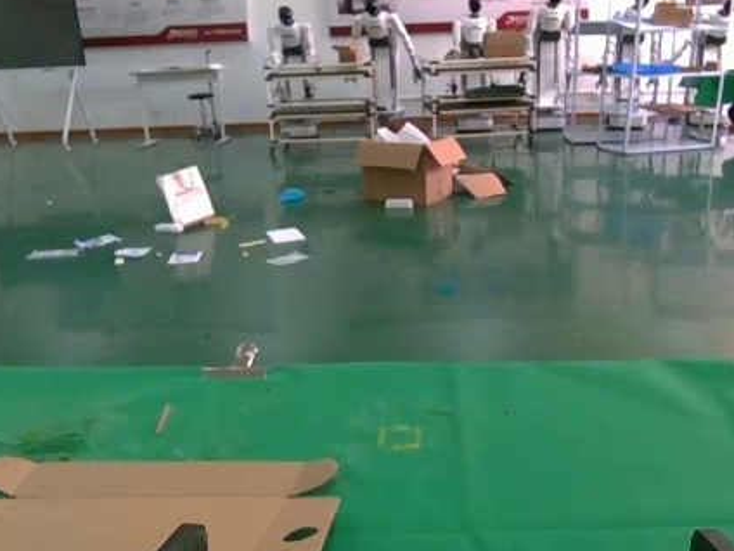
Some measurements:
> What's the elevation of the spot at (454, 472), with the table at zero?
0.000m
